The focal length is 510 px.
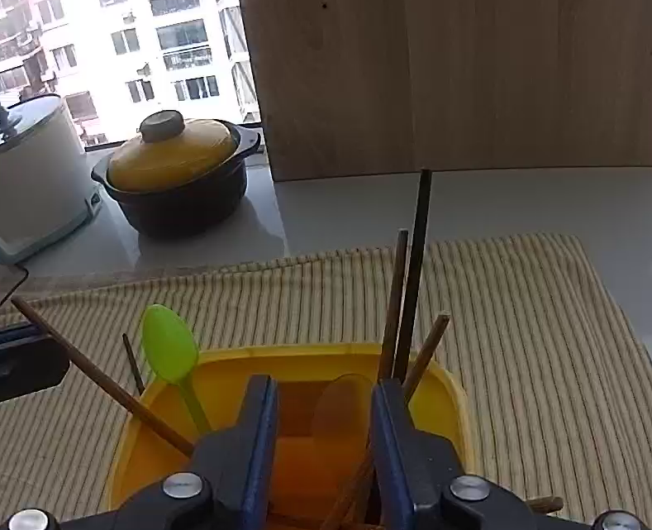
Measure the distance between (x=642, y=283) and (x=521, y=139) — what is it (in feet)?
0.746

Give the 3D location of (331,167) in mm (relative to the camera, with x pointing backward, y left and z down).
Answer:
(-598, -7, -116)

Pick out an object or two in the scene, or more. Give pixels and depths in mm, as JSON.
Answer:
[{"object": "green spoon", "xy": [169, 336], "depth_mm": 214}]

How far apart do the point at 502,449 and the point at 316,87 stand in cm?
41.2

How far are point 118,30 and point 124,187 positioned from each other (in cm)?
26.1

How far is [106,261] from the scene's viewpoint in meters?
0.537

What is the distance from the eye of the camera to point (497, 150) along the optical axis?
567 millimetres

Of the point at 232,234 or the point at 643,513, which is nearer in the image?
the point at 643,513

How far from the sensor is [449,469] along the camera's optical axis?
88 mm

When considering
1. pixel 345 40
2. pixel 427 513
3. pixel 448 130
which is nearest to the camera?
pixel 427 513

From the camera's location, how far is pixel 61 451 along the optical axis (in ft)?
1.149

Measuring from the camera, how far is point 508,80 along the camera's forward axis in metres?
0.512

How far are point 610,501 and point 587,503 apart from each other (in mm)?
16

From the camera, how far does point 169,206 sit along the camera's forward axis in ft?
1.657

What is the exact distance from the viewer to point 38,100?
0.580 m

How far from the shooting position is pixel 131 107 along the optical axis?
675 mm

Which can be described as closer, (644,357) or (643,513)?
(643,513)

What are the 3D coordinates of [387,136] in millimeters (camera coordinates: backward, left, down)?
(-568, -71, -148)
